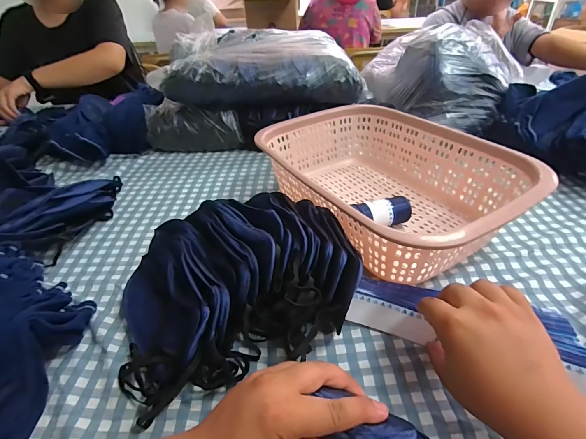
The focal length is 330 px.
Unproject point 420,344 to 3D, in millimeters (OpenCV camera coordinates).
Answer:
(130, 128, 332)

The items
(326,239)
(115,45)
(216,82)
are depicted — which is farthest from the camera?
(115,45)

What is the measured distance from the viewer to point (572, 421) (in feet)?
0.652

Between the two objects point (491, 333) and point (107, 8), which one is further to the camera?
point (107, 8)

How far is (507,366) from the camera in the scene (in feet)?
0.723

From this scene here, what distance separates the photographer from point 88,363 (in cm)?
33.5

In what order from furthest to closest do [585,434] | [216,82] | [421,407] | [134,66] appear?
[134,66] > [216,82] > [421,407] > [585,434]

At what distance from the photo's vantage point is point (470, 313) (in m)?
0.248

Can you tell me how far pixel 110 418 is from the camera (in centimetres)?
29.3

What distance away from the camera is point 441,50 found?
2.073 feet

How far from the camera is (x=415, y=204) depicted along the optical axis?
53.1 centimetres

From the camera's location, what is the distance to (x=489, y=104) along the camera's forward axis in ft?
2.154

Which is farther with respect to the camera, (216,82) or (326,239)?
(216,82)

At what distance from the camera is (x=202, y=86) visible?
0.651 m

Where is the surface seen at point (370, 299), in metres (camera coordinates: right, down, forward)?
(0.083, 0.086, 0.349)

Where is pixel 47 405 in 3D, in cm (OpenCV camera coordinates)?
(-22.7, 17.2, 30.0)

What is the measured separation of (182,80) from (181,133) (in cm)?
11.3

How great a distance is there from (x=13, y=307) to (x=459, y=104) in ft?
2.398

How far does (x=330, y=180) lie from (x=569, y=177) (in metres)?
0.417

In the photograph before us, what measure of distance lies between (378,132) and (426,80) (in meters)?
0.149

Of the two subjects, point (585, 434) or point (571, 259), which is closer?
point (585, 434)

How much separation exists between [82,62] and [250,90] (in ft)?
2.327

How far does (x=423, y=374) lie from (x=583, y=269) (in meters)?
0.272
